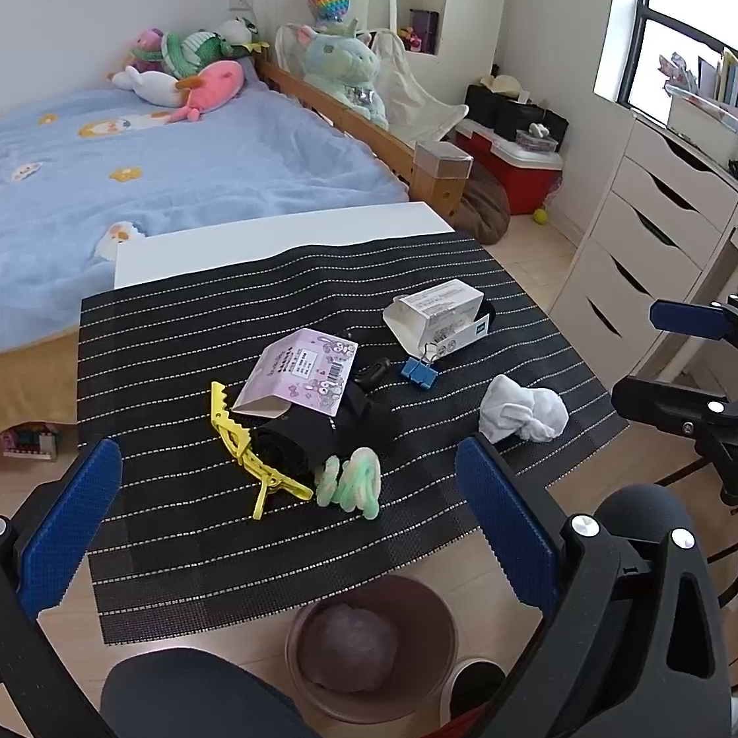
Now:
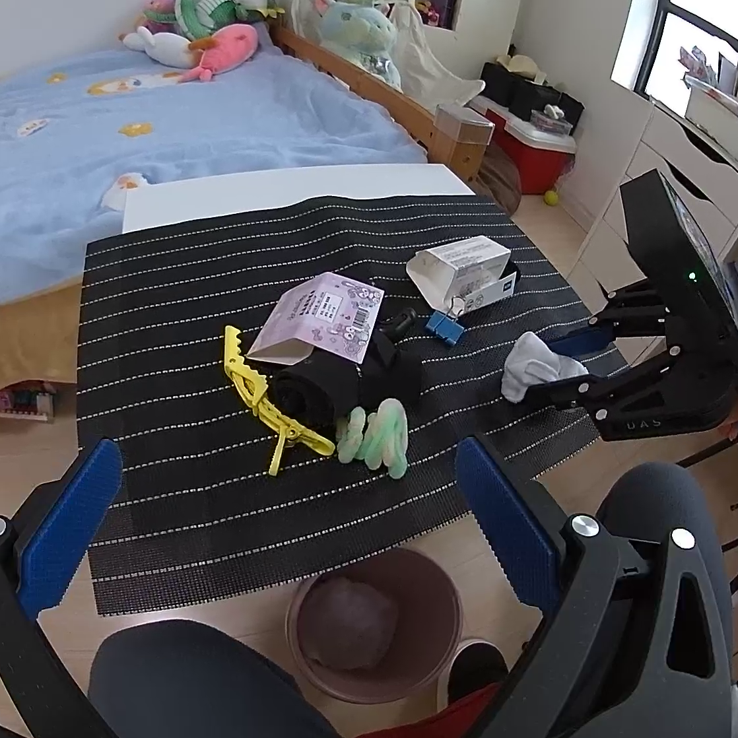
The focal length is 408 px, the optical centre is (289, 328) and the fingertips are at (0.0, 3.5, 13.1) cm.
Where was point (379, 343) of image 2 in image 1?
[352, 395]
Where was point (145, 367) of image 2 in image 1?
[140, 418]
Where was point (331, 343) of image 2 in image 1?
[307, 399]
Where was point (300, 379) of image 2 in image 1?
[277, 435]
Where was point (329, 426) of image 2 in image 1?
[307, 474]
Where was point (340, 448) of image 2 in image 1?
[318, 493]
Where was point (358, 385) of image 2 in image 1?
[333, 435]
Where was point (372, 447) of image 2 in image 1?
[346, 493]
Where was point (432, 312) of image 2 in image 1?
[408, 358]
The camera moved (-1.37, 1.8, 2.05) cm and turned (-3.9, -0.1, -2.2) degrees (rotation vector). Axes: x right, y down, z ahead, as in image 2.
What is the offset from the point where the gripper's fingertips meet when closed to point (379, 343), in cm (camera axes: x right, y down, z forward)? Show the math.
Same point in image 1: (352, 395)
Lens distortion: small
With the camera's turn undone = (352, 395) rotated by (3.9, 0.1, 2.2) degrees = (350, 369)
Parallax in x = 350 - 379 = -29 px
Pixels from centre = 350 - 289 = 61 px
Depth = (focal length * move right - pixels from centre * move ahead) / parallax = (408 * (-1.37) - 61 * 2.05) / (-29) = (-558.96 - 125.05) / (-29) = -684.01 / (-29) = 23.6 cm
Right of the camera = (x - centre x) * depth / focal length = (379 - 289) * 23.6 / 408 = 5.2 cm
Down from the camera = (y - centre y) * depth / focal length = (343 - 328) * 23.6 / 408 = 0.9 cm
Offset = (right, down, depth) - fingertips = (5.2, 0.9, 23.6) - (0.0, 3.5, 13.1) = (5.2, -2.6, 10.5) cm
Is that point where the fingertips would close? no
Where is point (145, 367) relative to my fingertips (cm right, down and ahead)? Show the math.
Same point in image 1: (140, 418)
Lens distortion: too large to triangulate
Depth ≈ 25.2 cm
Right of the camera ≈ -9.3 cm
Down from the camera ≈ 2.5 cm
Offset = (right, down, depth) - fingertips = (-9.3, 2.5, 25.2) - (0.0, 3.5, 13.1) = (-9.3, -1.0, 12.1) cm
Is that point where the fingertips would close? no
